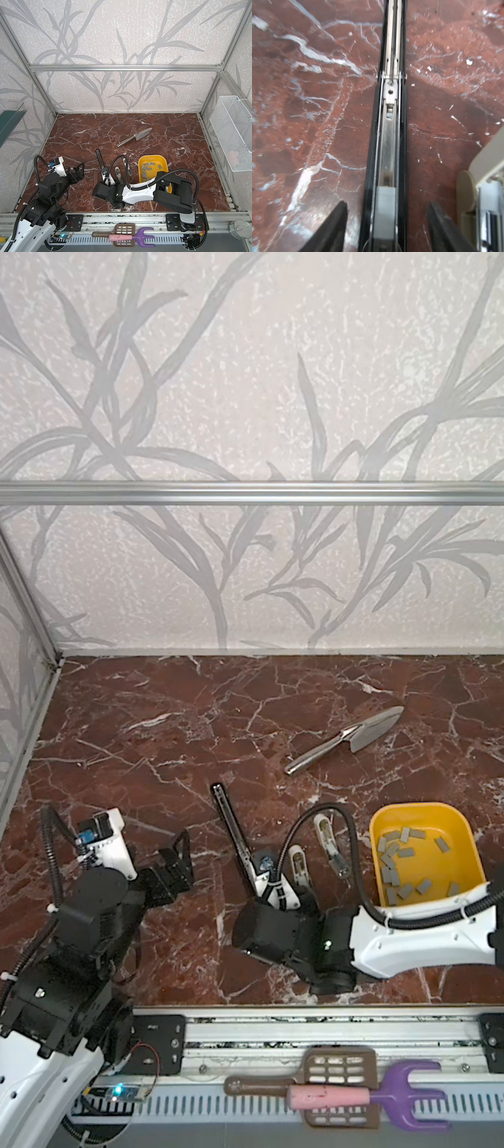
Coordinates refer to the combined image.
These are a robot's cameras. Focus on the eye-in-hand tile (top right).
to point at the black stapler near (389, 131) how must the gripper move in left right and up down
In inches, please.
0.1 inches right / 1.5 inches up

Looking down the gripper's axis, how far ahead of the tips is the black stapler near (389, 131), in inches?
1.2 inches

